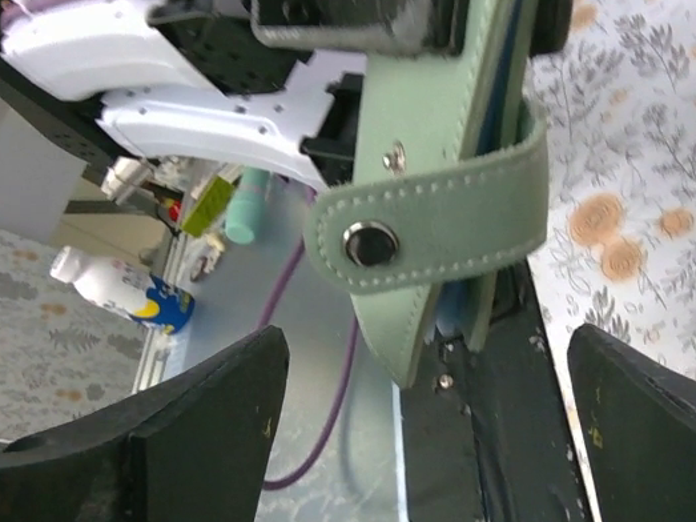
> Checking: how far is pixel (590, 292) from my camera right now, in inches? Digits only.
13.7
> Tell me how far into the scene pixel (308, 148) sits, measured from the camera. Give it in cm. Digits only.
37.4
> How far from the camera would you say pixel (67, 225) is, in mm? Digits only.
2638
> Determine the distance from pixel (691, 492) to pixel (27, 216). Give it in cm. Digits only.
245.7
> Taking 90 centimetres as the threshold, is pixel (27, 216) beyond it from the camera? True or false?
True.
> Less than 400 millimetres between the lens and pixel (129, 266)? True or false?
False.
